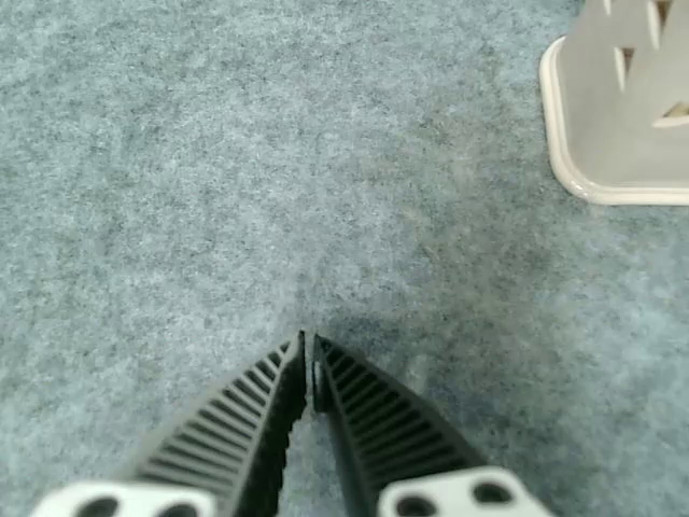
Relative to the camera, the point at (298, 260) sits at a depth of 16.6 cm.
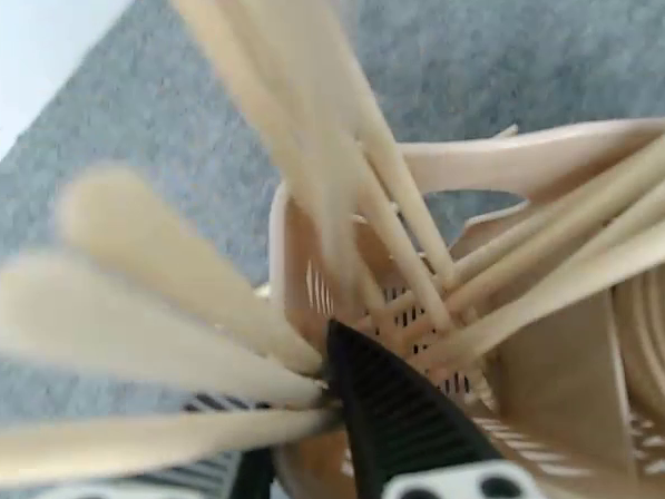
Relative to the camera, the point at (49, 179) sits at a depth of 33.4 cm.
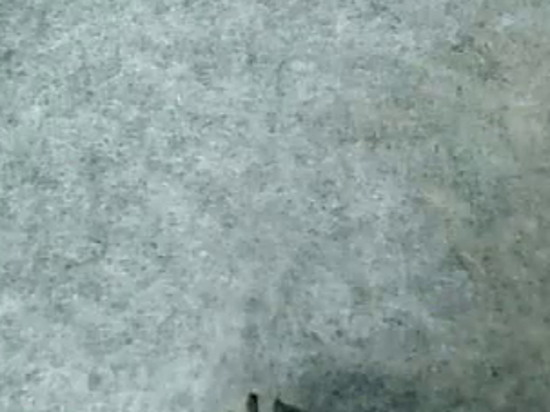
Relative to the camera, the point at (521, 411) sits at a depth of 15.2 cm.
